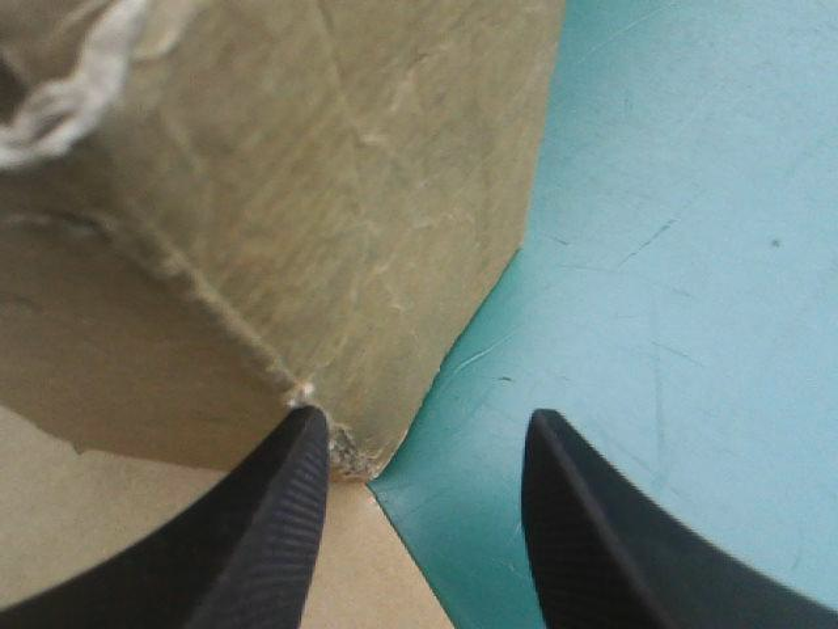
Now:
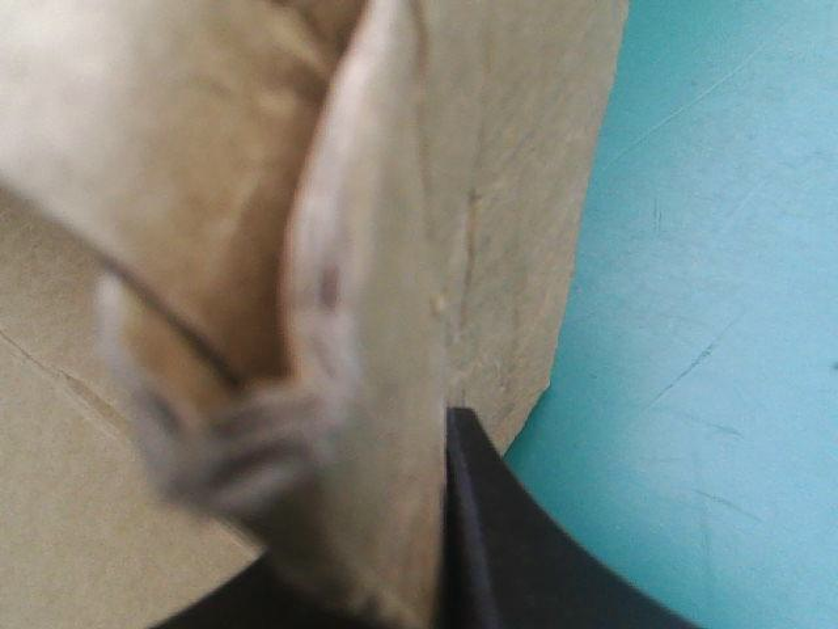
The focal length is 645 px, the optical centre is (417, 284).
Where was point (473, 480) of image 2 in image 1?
on the gripper
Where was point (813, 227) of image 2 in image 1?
[761, 125]
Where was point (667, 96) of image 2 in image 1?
[641, 1]
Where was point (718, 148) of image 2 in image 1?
[684, 51]
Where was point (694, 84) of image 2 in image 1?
out of view
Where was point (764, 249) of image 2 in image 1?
[719, 141]
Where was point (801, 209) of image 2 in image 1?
[752, 109]
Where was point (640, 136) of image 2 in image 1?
[616, 34]
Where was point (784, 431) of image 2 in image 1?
[730, 294]
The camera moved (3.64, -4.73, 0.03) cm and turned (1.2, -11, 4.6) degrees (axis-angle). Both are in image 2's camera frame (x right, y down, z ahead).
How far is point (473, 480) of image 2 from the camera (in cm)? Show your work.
Match in image 1: it moves with the camera, so can't triangulate
Depth by eye ≈ 9.1 cm
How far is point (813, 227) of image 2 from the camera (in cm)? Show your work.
Match in image 1: (761, 125)
Lens distortion: small
Corrected for the turn = (761, 125) rotated by (-1.2, 11, -4.6) degrees = (922, 83)
Shift in y = 83 - 227 = -144 px
Pixels from centre = 83 - 284 = -201 px
Depth = (focal length × move down - pixels from centre × move ahead) / shift = (645 × (-4.73) - (-201) × 0.03) / (-144) = (-3050.85 - (-6.03)) / (-144) = -3044.82 / (-144) = 21.1 cm
